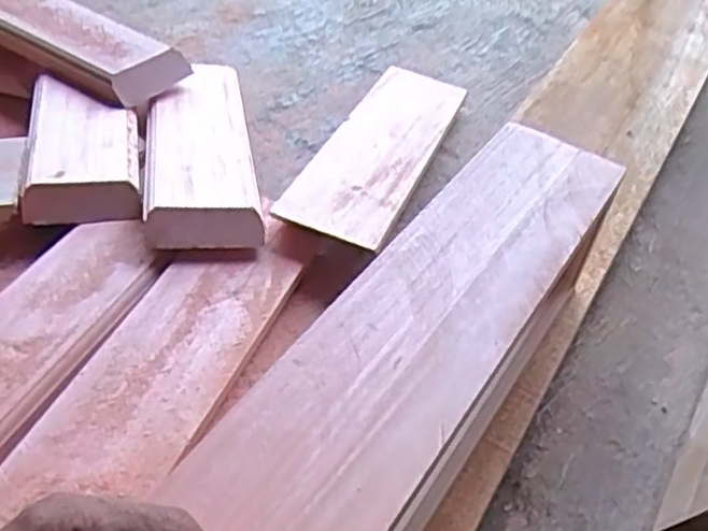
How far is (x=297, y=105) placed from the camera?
3.244 feet

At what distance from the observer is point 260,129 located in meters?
0.930

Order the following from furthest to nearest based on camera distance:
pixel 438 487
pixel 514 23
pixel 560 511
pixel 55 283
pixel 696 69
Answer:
pixel 514 23
pixel 696 69
pixel 55 283
pixel 560 511
pixel 438 487

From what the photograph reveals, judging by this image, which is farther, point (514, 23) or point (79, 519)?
point (514, 23)

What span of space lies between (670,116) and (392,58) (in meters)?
0.390

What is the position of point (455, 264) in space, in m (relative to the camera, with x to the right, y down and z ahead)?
(0.071, 0.000, 0.525)

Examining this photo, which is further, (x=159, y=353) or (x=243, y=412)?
(x=159, y=353)

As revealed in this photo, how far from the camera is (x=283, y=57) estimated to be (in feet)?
3.534

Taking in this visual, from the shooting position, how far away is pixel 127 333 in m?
0.639

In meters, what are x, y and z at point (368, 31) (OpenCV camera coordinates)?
(0.022, -0.359, 1.152)

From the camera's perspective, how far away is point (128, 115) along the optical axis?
32.37 inches

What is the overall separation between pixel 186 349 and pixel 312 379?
8.96 inches

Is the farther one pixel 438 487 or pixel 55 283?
pixel 55 283

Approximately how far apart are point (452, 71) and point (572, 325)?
52.2cm

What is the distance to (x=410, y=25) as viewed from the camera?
1.172 m

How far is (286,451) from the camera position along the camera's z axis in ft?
1.342

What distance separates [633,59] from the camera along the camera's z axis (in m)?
1.083

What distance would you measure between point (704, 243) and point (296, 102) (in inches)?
20.82

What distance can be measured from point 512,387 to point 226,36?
710 millimetres

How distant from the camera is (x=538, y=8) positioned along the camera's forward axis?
1.266 metres

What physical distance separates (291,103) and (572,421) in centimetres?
55.6

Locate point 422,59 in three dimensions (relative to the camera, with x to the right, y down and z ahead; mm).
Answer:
(100, -303, 1102)

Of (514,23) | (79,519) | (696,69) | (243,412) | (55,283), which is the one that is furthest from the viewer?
(514,23)
